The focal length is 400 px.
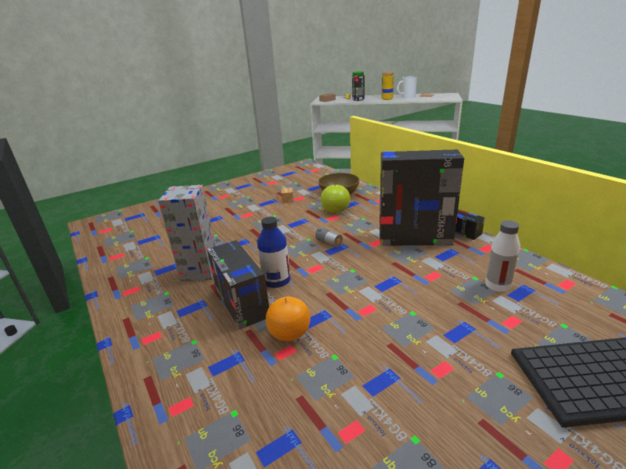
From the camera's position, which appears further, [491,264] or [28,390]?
[28,390]

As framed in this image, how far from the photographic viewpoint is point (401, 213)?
2.947ft

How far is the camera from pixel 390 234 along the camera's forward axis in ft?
3.04

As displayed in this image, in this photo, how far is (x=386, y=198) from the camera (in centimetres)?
88.4

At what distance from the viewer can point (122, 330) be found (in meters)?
0.74

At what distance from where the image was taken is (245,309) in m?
0.70

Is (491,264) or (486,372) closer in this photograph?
(486,372)

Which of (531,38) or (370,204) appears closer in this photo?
(370,204)

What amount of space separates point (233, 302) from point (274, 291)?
0.13m

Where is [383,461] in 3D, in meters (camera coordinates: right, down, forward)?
(0.087, 0.282, 0.492)

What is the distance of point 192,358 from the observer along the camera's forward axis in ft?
2.18

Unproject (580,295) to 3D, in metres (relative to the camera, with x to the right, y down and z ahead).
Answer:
(0.499, 0.115, 0.741)

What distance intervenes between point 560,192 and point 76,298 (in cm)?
214.5

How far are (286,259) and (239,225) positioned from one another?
320mm

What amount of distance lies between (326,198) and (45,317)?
1638mm

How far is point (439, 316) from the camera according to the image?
71.6cm

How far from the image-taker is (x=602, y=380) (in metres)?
0.56

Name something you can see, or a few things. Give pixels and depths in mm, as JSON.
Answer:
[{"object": "battery", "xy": [329, 237], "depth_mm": 943}, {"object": "box", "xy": [239, 283], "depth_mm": 677}, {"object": "bottle", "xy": [503, 257], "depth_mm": 731}, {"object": "bowl", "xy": [339, 180], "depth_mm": 1265}]
